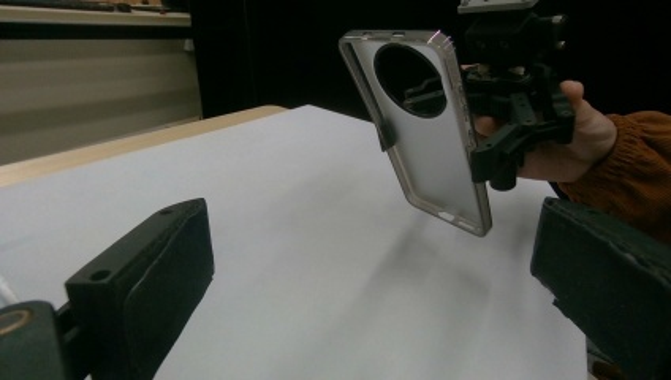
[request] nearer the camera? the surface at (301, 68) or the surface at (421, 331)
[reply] surface at (421, 331)
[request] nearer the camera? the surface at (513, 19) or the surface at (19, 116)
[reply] surface at (513, 19)
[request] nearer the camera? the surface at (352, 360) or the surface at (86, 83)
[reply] surface at (352, 360)
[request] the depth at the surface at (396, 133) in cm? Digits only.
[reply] 25.6
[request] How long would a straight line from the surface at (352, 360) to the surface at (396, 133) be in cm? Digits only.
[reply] 15.7
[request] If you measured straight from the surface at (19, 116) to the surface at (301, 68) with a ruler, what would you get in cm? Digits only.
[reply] 109.3
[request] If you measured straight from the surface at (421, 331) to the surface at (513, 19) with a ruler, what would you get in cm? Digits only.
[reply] 22.3
